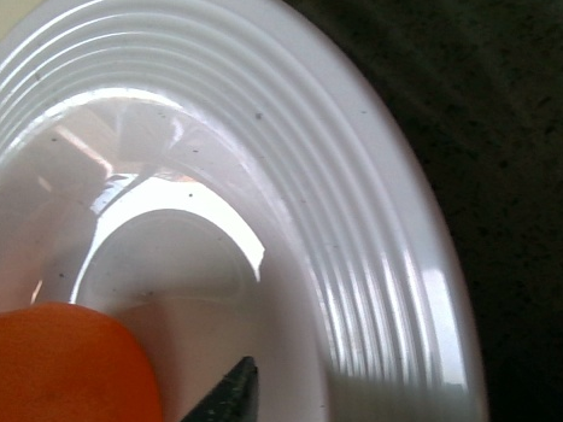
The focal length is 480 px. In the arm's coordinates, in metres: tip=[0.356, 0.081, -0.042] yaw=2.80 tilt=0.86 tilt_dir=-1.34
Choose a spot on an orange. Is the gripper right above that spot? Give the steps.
Orange: at (58, 410)
Where the gripper would land: (376, 373)
Gap right in the image ≈ -0.072 m
Gap up in the image ≈ -0.011 m
Image right, in the arm's axes = (cos(yaw), sin(yaw)) = (cos(2.80), sin(2.80)) = (-0.942, 0.335)
Image up, in the arm's axes = (-sin(yaw), cos(yaw)) = (-0.335, -0.942)
Move = gap right * image right + gap up * image up = -0.072 * (-0.942, 0.335) + (-0.011) * (-0.335, -0.942) = (0.072, -0.014) m
Target = tip + move = (0.356, 0.081) + (0.072, -0.014) = (0.428, 0.067) m
Distance to move = sqrt(0.072^2 + (-0.014)^2) = 0.073 m
Lined up (within 0.02 m)? 0.073 >= 0.02, so no
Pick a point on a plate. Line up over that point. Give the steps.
Plate: at (179, 164)
Where the gripper would land: (376, 373)
Gap right in the image ≈ -0.055 m
Gap up in the image ≈ 0.054 m
Image right, in the arm's axes = (cos(yaw), sin(yaw)) = (cos(2.80), sin(2.80)) = (-0.942, 0.335)
Image up, in the arm's axes = (-sin(yaw), cos(yaw)) = (-0.335, -0.942)
Move = gap right * image right + gap up * image up = -0.055 * (-0.942, 0.335) + 0.054 * (-0.335, -0.942) = (0.034, -0.069) m
Target = tip + move = (0.356, 0.081) + (0.034, -0.069) = (0.390, 0.012) m
Distance to move = sqrt(0.034^2 + (-0.069)^2) = 0.077 m
Lined up before the move (within 0.02 m)? 0.077 >= 0.02, so no
